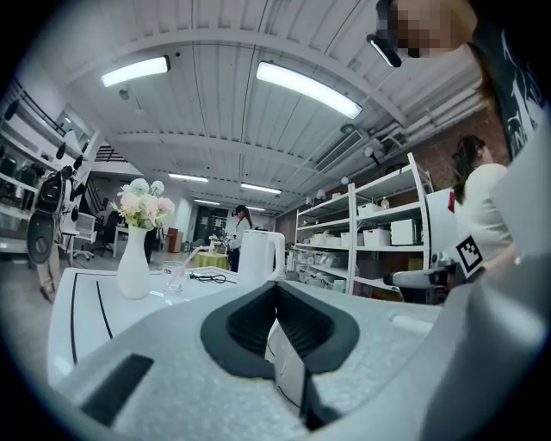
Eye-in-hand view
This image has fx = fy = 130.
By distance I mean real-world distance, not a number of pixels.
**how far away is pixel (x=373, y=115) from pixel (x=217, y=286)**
About 2.77 meters

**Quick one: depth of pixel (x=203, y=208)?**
About 4.94 meters

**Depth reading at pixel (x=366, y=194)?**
About 1.92 meters

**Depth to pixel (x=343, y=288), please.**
About 1.68 meters

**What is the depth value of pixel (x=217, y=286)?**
About 0.49 meters

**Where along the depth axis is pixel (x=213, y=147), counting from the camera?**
About 2.38 meters

